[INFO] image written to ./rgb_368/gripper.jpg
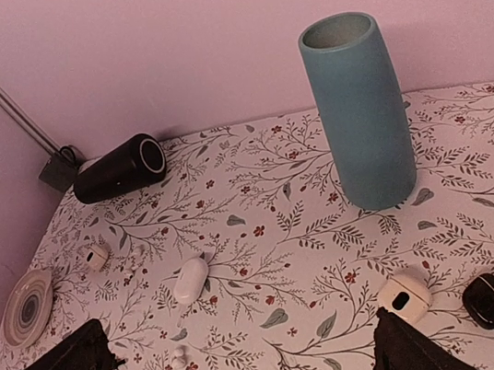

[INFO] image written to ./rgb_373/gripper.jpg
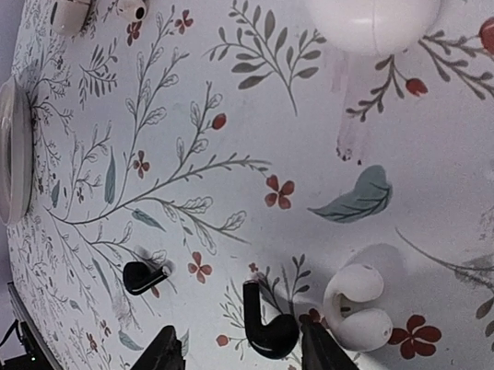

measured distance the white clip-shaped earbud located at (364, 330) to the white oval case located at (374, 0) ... 9.0 centimetres
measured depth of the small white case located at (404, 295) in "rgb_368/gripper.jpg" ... 26.5 centimetres
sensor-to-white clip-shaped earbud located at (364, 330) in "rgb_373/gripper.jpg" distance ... 8.2 centimetres
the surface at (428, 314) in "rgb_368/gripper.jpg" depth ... 26.1 centimetres
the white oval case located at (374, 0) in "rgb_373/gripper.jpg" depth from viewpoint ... 6.5 centimetres
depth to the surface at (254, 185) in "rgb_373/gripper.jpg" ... 11.6 centimetres
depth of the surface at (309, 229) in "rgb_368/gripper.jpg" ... 38.7 centimetres
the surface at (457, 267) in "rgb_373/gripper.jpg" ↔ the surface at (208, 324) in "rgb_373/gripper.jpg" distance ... 10.8 centimetres
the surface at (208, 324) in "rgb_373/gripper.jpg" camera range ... 13.6 centimetres
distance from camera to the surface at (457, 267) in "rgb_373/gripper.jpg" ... 7.5 centimetres
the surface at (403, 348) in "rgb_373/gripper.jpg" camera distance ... 8.4 centimetres
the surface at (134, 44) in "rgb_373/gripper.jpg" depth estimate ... 15.9 centimetres
